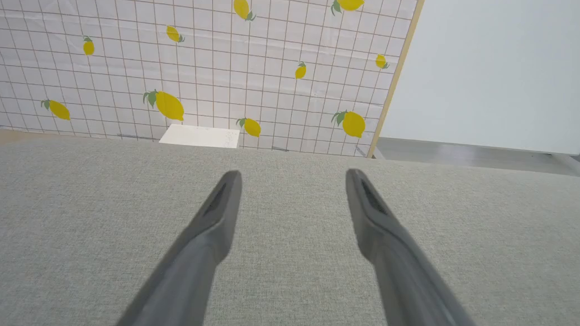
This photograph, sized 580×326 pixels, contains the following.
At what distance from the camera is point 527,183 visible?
42.9cm

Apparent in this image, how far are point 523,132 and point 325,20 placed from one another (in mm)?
1082

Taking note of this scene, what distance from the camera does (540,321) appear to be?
0.212 metres

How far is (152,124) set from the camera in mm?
870

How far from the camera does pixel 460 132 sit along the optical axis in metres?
1.186

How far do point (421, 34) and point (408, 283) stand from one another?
42.68 inches

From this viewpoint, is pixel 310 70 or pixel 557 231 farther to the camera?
pixel 310 70

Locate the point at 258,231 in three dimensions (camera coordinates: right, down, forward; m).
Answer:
(-0.029, 0.063, 0.251)

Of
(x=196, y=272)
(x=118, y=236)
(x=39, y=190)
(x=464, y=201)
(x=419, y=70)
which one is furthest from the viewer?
(x=419, y=70)

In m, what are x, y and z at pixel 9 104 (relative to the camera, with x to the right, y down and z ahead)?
(-0.885, -0.184, 0.797)

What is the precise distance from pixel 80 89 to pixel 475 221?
101.0 centimetres

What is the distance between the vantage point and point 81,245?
214 millimetres

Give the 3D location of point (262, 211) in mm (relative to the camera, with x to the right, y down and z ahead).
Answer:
(-28, 49, 276)

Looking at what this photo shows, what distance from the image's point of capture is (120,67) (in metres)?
0.762

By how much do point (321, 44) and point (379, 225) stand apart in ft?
2.559

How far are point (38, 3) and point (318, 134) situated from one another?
861 mm

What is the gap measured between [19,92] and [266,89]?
2.496 ft

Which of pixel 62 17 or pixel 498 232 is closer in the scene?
pixel 498 232

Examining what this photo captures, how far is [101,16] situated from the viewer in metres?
0.684

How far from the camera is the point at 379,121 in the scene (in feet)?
3.032

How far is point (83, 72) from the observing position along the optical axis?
0.761 meters

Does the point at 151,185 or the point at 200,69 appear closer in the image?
the point at 151,185

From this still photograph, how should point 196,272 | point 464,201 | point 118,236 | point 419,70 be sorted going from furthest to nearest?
point 419,70, point 464,201, point 118,236, point 196,272
